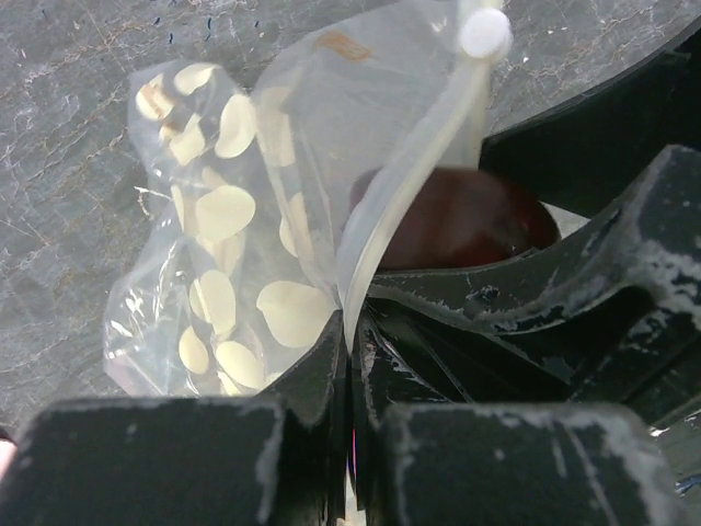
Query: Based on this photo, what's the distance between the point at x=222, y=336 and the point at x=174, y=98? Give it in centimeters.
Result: 17.3
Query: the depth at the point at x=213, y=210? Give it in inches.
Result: 12.1
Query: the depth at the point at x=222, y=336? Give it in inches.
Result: 12.6
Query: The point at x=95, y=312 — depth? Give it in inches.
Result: 12.2
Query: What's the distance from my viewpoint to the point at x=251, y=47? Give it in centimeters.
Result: 29.2
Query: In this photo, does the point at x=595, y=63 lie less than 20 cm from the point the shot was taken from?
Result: No.
